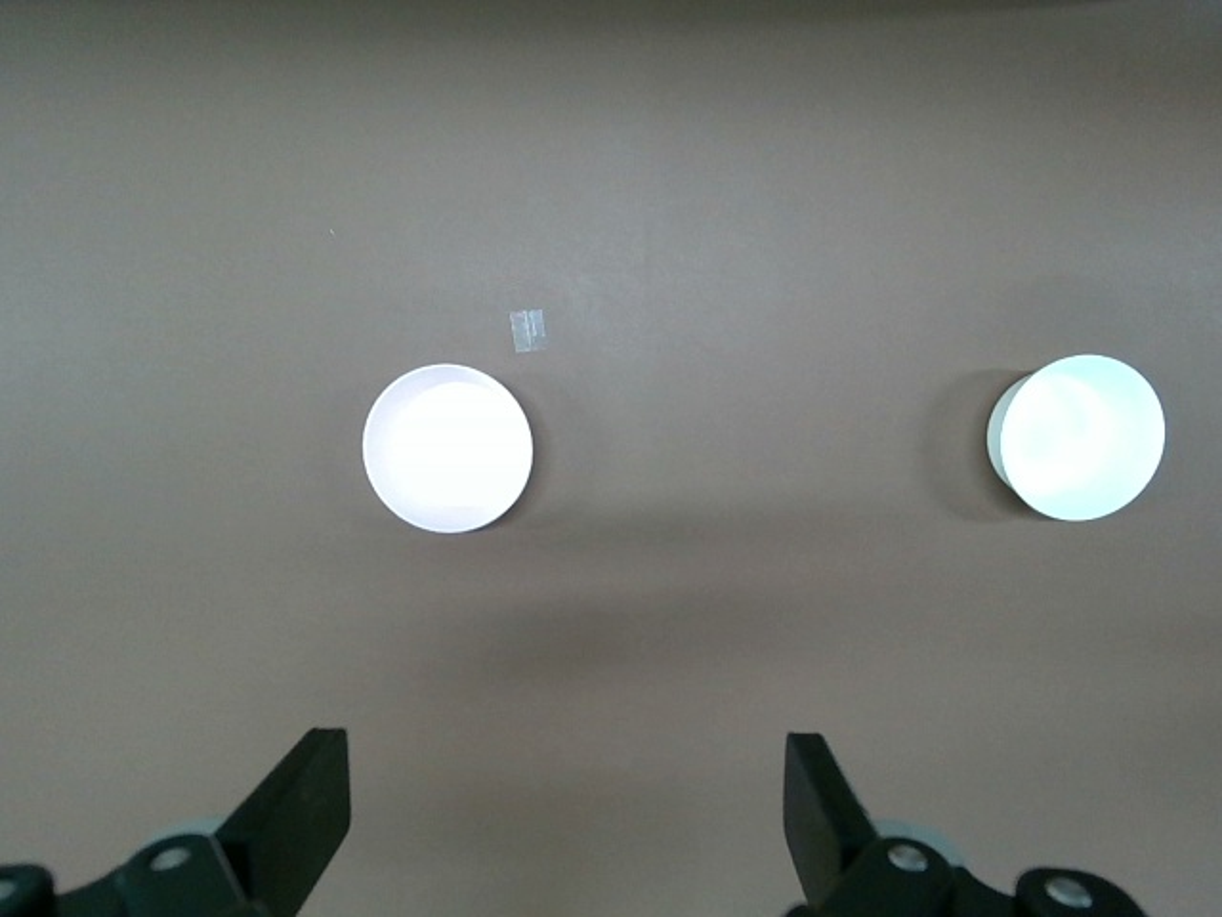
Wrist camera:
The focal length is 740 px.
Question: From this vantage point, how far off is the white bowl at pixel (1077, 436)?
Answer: Roughly 55.6 centimeters

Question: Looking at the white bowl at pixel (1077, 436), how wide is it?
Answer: Roughly 12.1 centimeters

